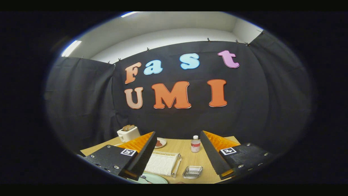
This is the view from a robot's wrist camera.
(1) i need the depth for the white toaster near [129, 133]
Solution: 666 mm.
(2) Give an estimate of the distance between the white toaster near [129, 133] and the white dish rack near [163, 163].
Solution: 410 mm.
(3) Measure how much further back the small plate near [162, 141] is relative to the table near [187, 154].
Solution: 181 mm.
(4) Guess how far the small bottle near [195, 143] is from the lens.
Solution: 498 mm.
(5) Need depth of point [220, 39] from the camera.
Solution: 781 mm.
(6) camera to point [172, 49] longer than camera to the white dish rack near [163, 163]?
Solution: Yes.
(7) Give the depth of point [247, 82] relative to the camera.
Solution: 613 mm.
